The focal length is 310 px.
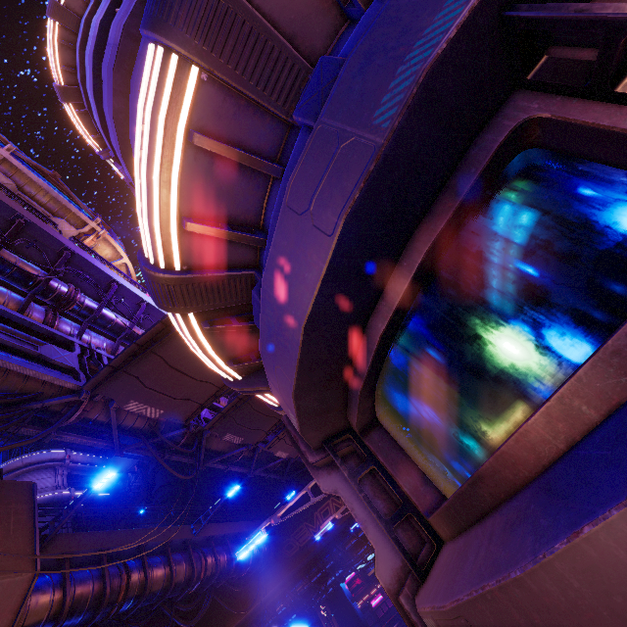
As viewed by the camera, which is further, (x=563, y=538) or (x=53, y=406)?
(x=53, y=406)

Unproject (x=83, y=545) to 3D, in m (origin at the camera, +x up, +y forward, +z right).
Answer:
(-8.61, 11.66, -8.54)

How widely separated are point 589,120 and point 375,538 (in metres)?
4.19

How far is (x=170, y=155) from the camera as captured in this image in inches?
106

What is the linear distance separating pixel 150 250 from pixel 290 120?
187 centimetres

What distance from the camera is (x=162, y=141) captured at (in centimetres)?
263

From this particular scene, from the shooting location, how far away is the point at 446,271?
2.19 meters

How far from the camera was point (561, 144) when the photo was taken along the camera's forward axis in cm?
181

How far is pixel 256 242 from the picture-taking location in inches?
122

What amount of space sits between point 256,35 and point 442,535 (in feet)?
14.4

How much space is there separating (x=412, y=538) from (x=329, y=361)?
8.17 ft

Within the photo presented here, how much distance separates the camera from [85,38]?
9977mm

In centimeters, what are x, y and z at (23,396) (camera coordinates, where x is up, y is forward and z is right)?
(-225, 853, -790)

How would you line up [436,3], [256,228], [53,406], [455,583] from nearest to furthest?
1. [436,3]
2. [455,583]
3. [256,228]
4. [53,406]

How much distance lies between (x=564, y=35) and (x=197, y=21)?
233cm

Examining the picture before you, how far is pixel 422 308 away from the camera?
234cm

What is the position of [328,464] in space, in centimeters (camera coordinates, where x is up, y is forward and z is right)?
(-203, 421, 20)

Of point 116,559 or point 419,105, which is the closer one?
point 419,105

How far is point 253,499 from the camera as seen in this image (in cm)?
2598

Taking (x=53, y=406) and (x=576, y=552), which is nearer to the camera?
(x=576, y=552)

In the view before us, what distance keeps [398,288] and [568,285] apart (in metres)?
0.96

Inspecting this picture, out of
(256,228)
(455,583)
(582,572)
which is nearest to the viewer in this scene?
(582,572)

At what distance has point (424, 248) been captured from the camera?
6.86 ft
